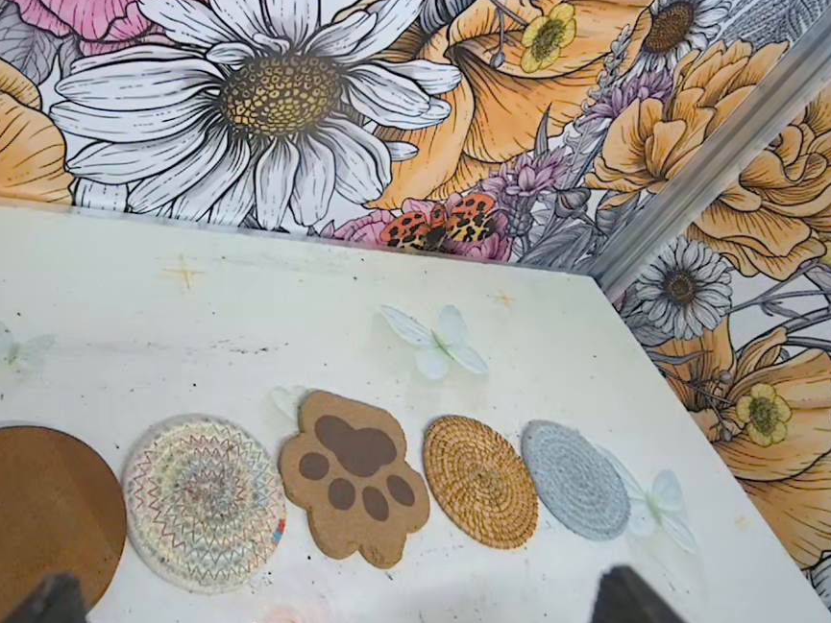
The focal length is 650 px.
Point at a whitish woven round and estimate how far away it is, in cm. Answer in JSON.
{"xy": [204, 505], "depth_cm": 39.8}
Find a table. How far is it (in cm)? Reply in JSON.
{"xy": [42, 327], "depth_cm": 44.0}
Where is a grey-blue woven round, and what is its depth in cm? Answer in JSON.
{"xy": [574, 481], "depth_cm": 57.4}
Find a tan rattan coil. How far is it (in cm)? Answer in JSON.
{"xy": [480, 481], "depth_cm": 52.2}
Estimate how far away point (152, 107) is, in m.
0.516
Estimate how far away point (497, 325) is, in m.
0.687
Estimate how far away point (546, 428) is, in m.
0.603
